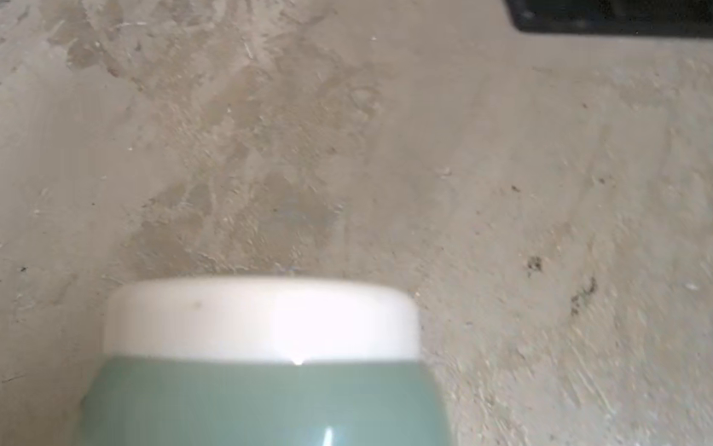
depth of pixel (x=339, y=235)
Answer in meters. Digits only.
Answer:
0.254
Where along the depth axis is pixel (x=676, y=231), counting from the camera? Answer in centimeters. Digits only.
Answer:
26.2
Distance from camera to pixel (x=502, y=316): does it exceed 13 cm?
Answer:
yes
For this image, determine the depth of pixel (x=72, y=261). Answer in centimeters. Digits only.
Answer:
24.2
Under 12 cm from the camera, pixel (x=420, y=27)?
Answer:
no
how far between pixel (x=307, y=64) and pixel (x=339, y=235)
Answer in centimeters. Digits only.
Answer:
8.9
